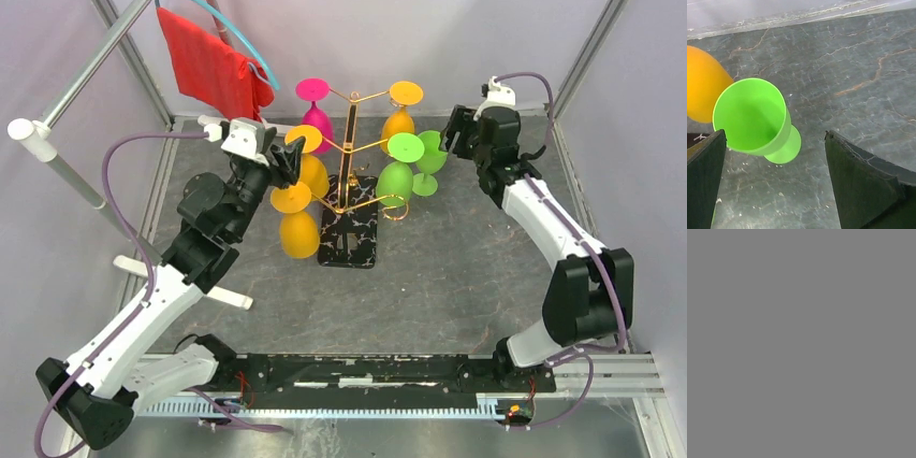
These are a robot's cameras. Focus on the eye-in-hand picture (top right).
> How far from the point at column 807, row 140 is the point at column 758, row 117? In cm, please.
10.9 cm
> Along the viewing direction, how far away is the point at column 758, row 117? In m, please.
0.307 m
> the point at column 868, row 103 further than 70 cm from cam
no
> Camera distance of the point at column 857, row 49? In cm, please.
42.1 cm
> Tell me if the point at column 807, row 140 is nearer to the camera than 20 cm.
no
